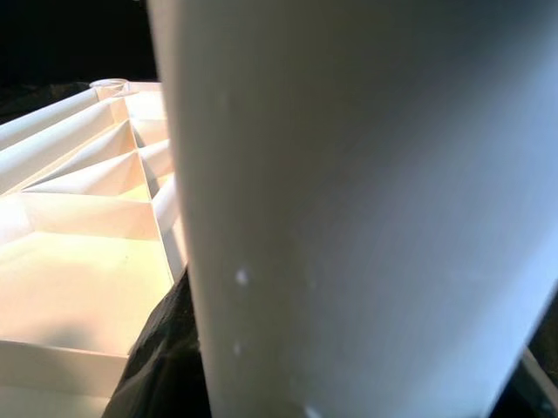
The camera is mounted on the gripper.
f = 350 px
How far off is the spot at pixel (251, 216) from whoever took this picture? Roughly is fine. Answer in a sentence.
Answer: From the viewpoint of this photo, the spot at pixel (251, 216) is 2 inches away.
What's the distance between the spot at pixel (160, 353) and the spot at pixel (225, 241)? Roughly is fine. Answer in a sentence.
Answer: Measured point to point, the spot at pixel (160, 353) and the spot at pixel (225, 241) are 1 inch apart.
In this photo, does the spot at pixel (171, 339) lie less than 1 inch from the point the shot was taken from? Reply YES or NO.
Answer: NO
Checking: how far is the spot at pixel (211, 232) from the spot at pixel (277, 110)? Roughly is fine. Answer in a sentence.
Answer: The real-world distance between the spot at pixel (211, 232) and the spot at pixel (277, 110) is approximately 1 inch.
